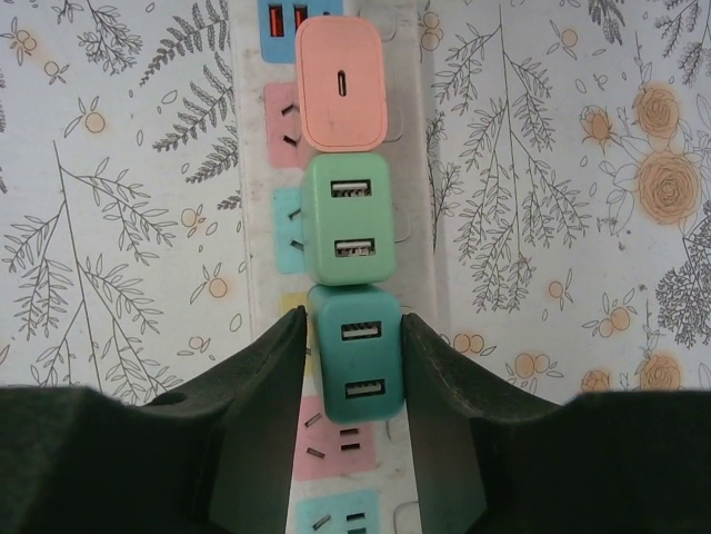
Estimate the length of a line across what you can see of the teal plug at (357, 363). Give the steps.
True size ≈ 4.1 cm
Opposite edges: (354, 286), (361, 422)
Size in the image = √((361 − 354)² + (422 − 286)²) = 136 px
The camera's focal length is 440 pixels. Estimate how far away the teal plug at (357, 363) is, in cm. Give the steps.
Depth = focal length × true size ÷ size in the image = 440 × 4.1 ÷ 136 = 13.3 cm
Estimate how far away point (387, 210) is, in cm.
13.4
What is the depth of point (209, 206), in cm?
19.8
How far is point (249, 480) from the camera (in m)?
0.073
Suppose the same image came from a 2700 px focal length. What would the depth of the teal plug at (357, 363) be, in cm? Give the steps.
Depth = focal length × true size ÷ size in the image = 2700 × 4.1 ÷ 136 = 81.4 cm
